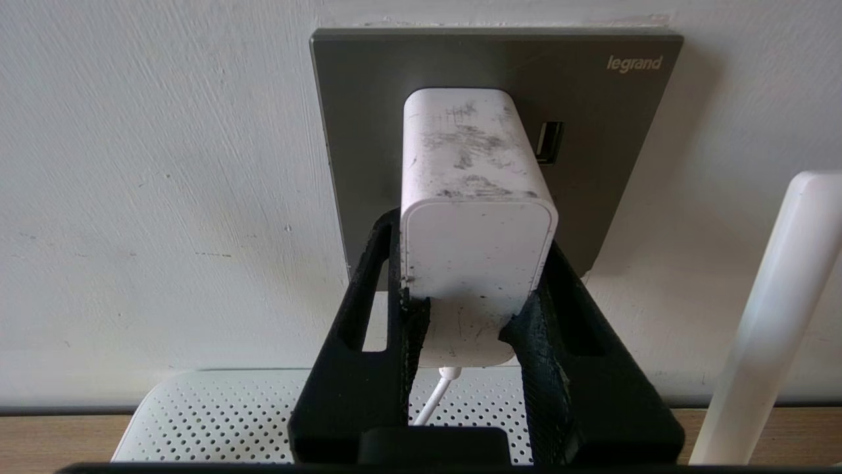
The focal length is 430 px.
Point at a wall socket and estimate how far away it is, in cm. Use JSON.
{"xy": [583, 76], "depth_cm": 10.4}
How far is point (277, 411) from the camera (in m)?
0.19
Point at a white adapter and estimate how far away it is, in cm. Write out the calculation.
Location: (477, 209)
Edge pixels: (400, 227), (555, 227)
Apparent span = 555 - 400 = 155 px
Actual span ≈ 3.0 cm
Depth = focal length · actual span / apparent span = 430 · 3.0 / 155 = 8.3 cm
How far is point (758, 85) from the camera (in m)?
0.11
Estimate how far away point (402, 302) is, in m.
0.10
